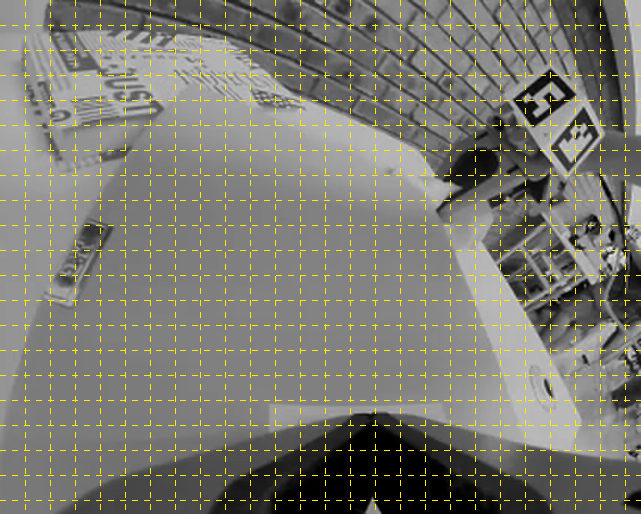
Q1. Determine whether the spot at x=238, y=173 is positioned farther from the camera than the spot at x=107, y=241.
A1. yes

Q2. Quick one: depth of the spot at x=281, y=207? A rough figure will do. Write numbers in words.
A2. sixteen centimetres

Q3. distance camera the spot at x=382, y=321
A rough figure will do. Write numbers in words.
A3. fourteen centimetres

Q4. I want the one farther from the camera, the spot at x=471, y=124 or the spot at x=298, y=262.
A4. the spot at x=471, y=124

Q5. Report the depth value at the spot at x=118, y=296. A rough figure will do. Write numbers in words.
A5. nine centimetres

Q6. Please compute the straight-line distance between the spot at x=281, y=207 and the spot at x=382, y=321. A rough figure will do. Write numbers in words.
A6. eight centimetres

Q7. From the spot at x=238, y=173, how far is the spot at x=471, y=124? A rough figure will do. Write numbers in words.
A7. ninety-two centimetres

